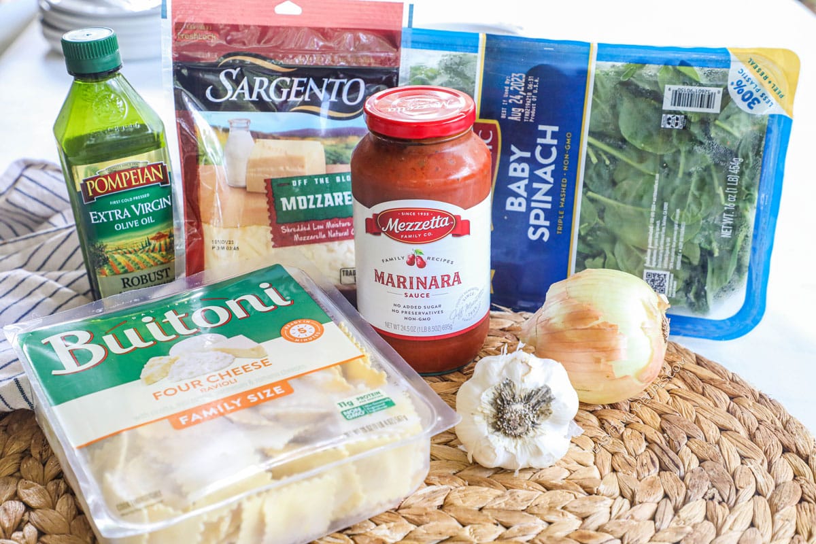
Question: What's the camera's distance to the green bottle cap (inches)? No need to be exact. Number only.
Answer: 31

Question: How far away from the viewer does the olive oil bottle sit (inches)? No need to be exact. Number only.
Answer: 33

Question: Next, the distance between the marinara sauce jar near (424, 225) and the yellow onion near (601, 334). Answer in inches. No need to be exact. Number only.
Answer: 5

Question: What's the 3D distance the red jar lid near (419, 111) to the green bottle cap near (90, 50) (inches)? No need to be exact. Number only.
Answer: 9

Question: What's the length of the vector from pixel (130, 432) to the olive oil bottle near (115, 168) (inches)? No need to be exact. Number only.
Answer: 9

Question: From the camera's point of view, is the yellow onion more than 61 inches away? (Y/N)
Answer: N.

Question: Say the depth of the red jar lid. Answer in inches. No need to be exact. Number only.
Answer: 29

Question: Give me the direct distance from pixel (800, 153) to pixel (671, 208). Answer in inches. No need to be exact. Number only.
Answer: 13

